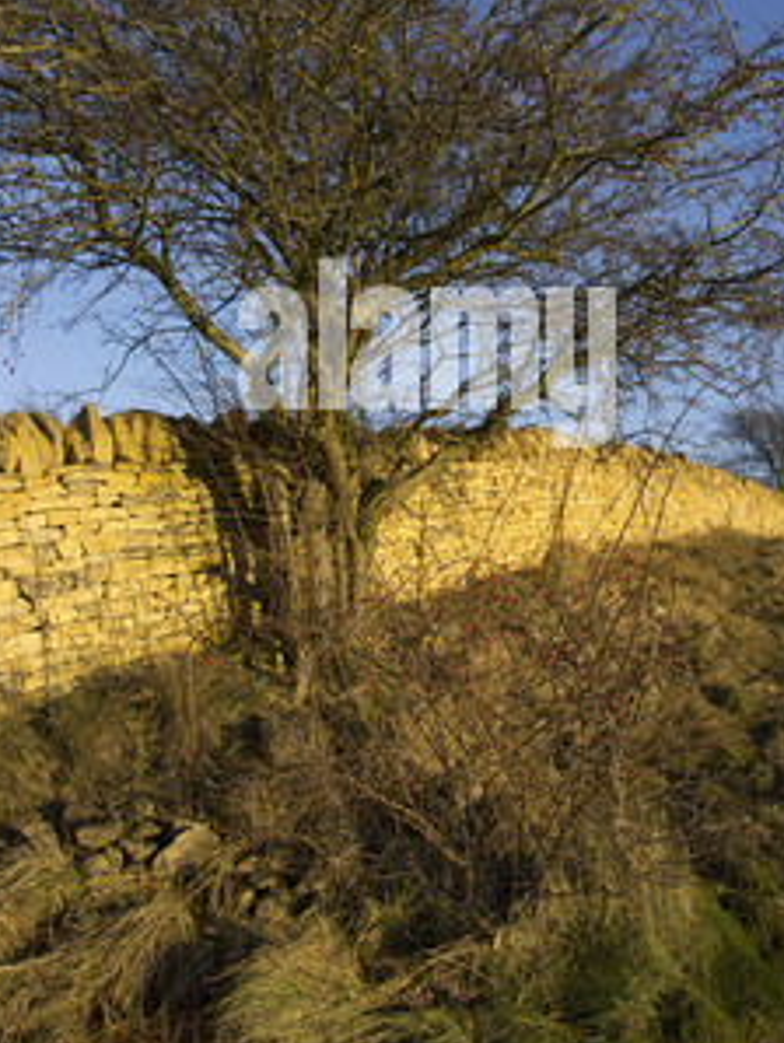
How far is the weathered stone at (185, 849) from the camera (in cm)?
465.8
